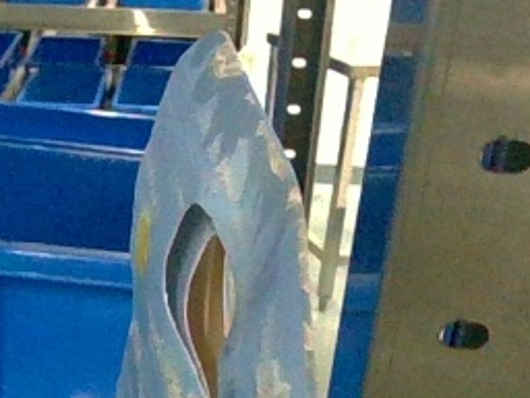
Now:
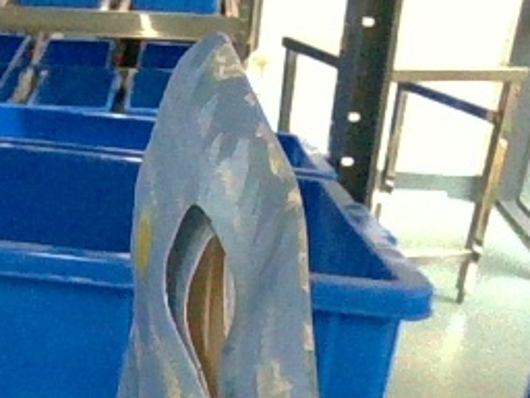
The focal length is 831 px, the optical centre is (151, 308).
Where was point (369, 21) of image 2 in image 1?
[306, 13]
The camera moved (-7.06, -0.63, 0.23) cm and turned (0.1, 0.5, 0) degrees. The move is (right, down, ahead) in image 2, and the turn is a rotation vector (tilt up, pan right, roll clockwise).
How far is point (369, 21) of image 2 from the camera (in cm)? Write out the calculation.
In image 1: (306, 13)
Lens distortion: small
Corrected for the turn = (306, 13) rotated by (-0.1, -0.5, 0) degrees = (298, 15)
Disparity in x = 298 − 369 = -71 px
Pixels from centre = 298 − 151 = 147 px
Depth = (focal length × move right − pixels from centre × move ahead) / disparity = (831 × (-7.06) − 147 × 0.23) / (-71) = (-5866.86 − 33.81) / (-71) = -5900.67 / (-71) = 83.1 cm
